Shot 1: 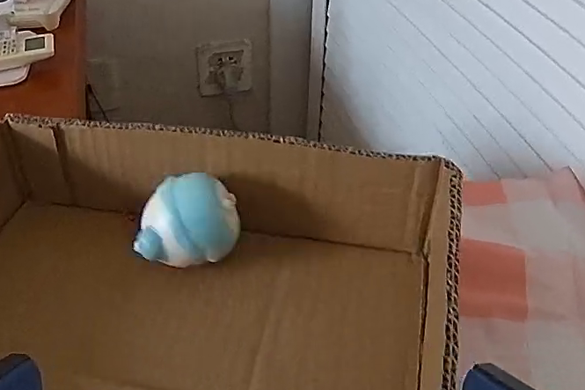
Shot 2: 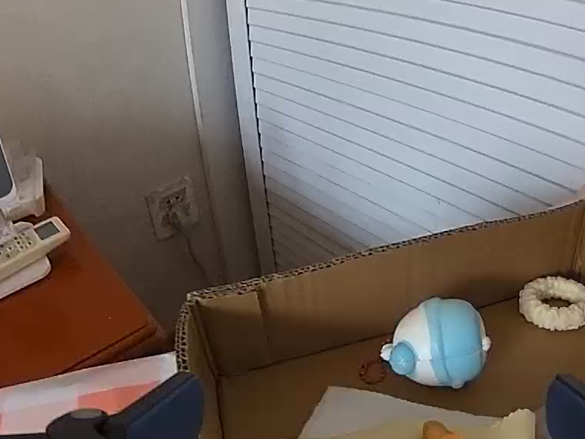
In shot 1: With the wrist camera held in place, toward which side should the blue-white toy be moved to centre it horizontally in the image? right
